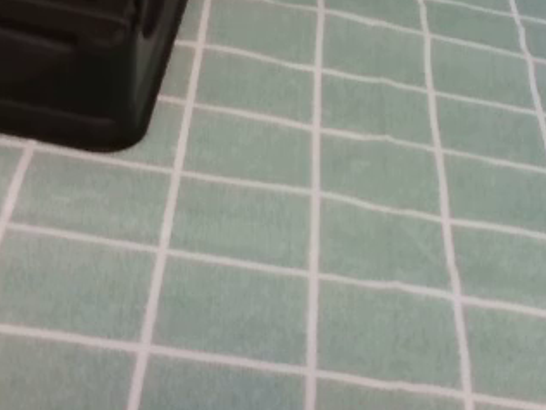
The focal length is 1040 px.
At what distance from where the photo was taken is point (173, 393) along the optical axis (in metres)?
0.260

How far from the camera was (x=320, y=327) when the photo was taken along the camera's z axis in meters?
0.284

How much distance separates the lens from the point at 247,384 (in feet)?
0.874

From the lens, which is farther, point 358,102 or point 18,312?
point 358,102

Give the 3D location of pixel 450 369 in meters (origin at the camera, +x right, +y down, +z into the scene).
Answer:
(0.048, 0.045, 0.283)

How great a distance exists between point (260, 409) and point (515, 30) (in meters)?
0.222

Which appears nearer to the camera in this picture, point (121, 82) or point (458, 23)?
point (121, 82)

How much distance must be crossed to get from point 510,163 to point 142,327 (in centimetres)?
14.8

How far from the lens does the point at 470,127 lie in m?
0.364

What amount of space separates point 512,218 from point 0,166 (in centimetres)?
15.8

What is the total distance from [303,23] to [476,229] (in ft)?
0.363

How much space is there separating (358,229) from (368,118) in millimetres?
55

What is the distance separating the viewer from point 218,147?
0.327m

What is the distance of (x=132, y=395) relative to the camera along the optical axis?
10.13 inches

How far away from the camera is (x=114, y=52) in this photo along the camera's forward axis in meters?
0.302

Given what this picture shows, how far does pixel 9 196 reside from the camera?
29.5cm

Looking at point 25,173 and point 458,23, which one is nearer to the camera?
point 25,173

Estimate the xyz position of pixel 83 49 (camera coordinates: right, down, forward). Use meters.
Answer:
(-0.054, -0.044, 0.302)

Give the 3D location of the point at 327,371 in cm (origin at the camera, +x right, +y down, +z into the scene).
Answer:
(1.4, 4.4, 27.4)

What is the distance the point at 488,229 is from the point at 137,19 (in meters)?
0.126

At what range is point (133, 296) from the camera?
279mm
